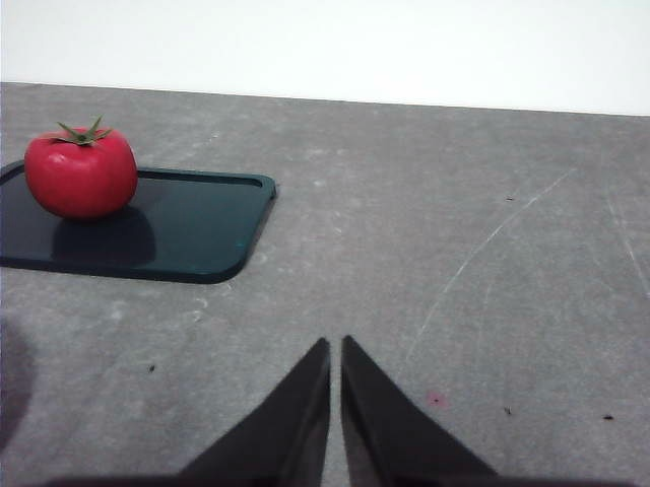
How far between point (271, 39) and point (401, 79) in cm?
19.4

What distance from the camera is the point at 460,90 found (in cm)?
66.9

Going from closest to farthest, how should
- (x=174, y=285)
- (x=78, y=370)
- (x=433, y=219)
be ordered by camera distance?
(x=78, y=370), (x=174, y=285), (x=433, y=219)

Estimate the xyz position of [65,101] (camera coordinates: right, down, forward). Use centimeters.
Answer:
(-37.5, -19.7, 64.5)

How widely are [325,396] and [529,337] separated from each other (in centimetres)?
22.4

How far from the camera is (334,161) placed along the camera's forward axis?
506 millimetres

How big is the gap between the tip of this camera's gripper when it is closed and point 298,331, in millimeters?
169

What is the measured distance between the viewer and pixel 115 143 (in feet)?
1.209

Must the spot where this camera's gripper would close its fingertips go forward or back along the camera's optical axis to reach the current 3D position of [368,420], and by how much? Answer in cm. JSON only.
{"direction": "back", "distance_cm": 4.2}

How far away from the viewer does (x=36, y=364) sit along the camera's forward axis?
0.260m

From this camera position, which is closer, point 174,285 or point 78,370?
point 78,370

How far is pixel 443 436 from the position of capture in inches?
2.99

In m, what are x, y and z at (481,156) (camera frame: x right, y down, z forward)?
(0.172, -0.099, 0.529)

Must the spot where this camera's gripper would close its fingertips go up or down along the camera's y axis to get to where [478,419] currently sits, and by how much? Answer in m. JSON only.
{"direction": "down", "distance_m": 0.063}

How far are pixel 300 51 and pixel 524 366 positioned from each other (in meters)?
0.544

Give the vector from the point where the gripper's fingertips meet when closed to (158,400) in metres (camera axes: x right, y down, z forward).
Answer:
(-0.093, 0.054, 0.120)

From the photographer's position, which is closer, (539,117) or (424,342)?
(424,342)

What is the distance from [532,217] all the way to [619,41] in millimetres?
381

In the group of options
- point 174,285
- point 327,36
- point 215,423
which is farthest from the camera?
point 327,36

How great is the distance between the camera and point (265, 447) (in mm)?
73

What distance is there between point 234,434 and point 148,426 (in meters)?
0.182

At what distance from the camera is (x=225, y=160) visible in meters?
0.497

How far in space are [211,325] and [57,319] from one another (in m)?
0.098

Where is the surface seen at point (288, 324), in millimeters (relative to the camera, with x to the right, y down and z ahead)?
(-28, 53, 293)

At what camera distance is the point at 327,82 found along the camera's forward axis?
26.69 inches

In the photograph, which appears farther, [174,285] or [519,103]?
[519,103]

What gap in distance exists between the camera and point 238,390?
0.250 m
